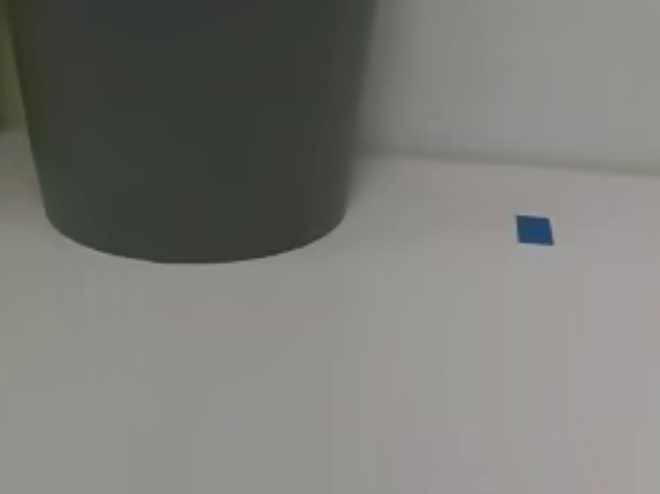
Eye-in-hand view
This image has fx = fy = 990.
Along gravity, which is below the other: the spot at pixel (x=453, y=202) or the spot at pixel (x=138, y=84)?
The spot at pixel (x=453, y=202)
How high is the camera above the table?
Approx. 20.2 cm
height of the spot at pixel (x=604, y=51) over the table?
Approx. 7.8 cm
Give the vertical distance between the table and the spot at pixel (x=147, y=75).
Approx. 9.0 cm
